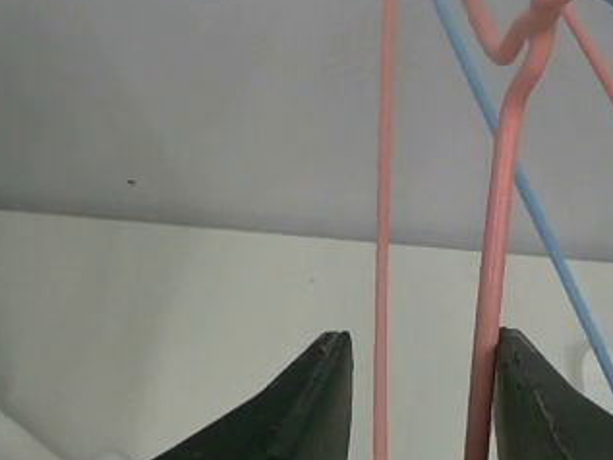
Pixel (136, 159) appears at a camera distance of 63.3 cm.
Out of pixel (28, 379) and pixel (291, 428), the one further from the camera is pixel (28, 379).
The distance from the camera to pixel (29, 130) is 62.0 cm.
